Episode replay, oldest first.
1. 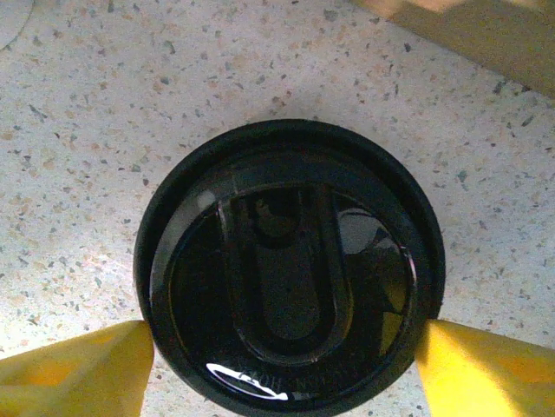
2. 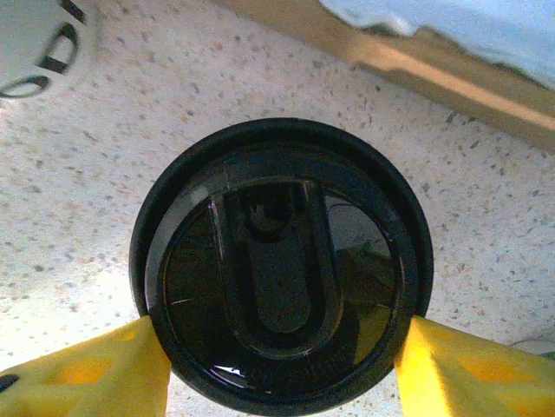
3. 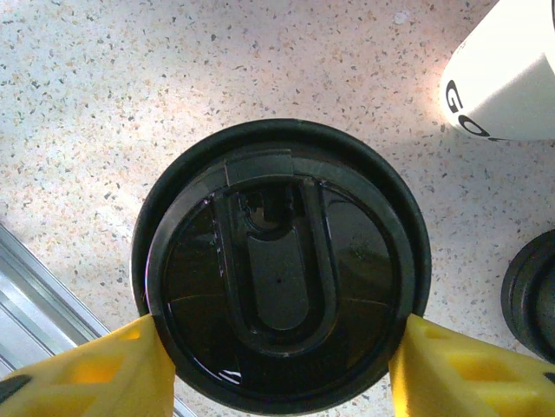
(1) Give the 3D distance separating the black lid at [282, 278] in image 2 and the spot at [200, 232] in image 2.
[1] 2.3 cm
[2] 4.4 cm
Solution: [1]
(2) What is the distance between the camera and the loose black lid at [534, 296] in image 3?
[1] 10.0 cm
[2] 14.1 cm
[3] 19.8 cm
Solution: [3]
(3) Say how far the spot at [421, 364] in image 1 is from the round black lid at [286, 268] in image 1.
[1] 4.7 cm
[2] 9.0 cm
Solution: [1]
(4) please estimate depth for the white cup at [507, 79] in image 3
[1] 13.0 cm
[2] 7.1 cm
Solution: [1]
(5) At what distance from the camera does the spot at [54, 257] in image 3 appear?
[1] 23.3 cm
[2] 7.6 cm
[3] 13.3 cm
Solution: [1]
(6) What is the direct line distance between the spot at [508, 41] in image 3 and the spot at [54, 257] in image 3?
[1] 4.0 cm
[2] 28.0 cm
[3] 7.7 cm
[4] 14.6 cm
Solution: [2]
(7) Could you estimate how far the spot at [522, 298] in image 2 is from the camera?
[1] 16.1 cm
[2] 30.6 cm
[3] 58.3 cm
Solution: [1]
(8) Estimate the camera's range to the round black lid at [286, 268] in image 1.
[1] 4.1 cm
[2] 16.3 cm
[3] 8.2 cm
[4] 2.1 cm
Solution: [3]
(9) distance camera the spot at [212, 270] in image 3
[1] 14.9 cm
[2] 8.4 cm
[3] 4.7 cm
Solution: [2]
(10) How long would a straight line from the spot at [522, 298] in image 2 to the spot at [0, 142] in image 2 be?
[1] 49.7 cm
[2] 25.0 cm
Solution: [2]
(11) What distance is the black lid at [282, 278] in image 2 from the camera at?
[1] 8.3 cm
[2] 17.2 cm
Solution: [1]
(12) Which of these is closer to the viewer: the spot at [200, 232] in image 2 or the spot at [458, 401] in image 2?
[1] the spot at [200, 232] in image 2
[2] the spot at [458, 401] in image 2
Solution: [2]
